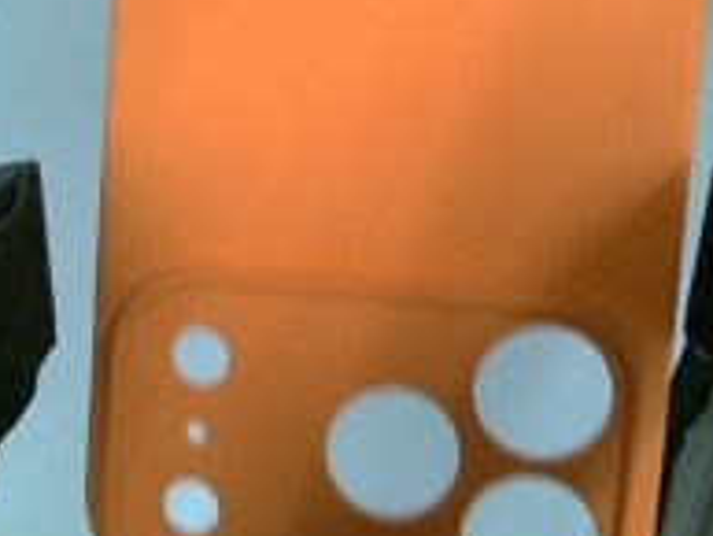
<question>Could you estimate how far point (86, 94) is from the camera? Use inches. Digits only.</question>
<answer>8.3</answer>
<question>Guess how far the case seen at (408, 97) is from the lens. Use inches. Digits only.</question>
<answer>3.8</answer>
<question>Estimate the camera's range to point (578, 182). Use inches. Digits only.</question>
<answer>3.8</answer>
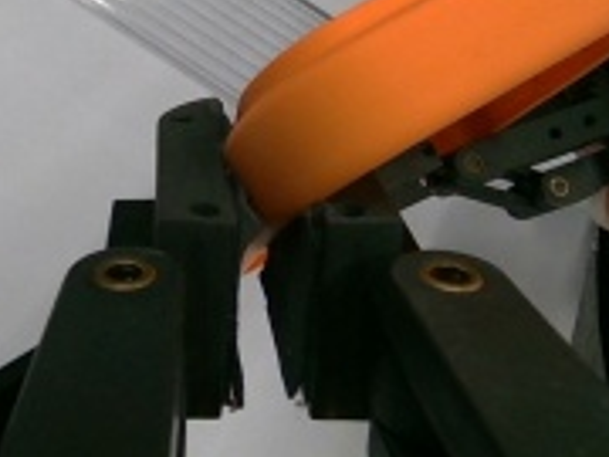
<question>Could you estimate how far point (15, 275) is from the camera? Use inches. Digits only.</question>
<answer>10.5</answer>
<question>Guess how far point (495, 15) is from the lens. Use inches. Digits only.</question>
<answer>3.4</answer>
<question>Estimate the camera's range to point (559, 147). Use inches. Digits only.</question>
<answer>7.8</answer>
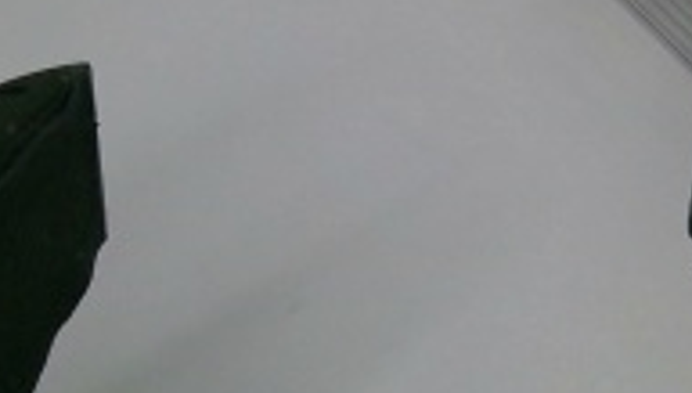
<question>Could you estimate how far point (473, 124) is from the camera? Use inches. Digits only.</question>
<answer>11.6</answer>
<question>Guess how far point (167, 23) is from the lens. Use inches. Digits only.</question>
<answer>10.7</answer>
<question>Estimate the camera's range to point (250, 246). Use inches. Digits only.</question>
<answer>9.6</answer>
